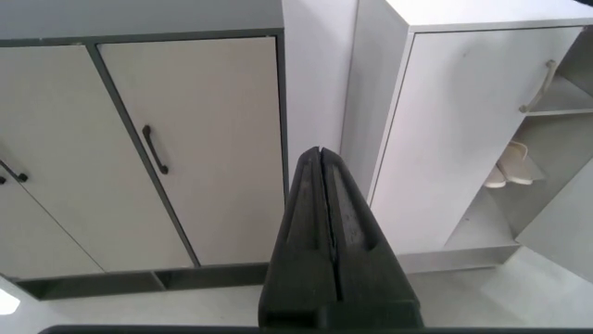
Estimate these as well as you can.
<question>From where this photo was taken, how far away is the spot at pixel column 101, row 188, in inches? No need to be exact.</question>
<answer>24</answer>
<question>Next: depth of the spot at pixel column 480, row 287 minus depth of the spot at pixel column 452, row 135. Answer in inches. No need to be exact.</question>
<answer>18</answer>
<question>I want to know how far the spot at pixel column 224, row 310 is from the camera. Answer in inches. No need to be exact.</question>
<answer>38</answer>
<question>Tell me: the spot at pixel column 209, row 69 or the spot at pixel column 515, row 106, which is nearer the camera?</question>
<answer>spot at pixel column 209, row 69</answer>
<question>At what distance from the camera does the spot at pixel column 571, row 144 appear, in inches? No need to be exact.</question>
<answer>29</answer>
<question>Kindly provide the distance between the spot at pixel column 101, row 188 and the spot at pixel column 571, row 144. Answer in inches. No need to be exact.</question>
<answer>42</answer>
